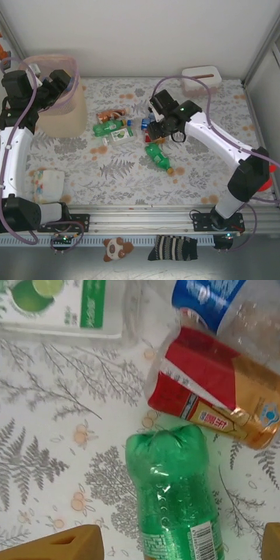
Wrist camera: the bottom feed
[INFO] more distant of the surface at (121, 526) / the red-and-gold bottle at pixel (227, 391): The surface at (121, 526).
[INFO] more distant of the surface at (215, 381) / the surface at (59, 290): The surface at (59, 290).
[INFO] more distant of the surface at (28, 439) / the green bottle at pixel (171, 498): The surface at (28, 439).
[INFO] viewer distance to the surface at (240, 281): 7.8 inches.
[INFO] distance from the surface at (215, 381) to the red-and-gold bottle at pixel (227, 391): 0.4 inches.
[INFO] the surface at (266, 391) distance from lens: 7.8 inches.
[INFO] the surface at (189, 485) distance from lens: 8.4 inches.
[INFO] straight-line distance the surface at (59, 290) to the green bottle at pixel (171, 498): 6.8 inches.
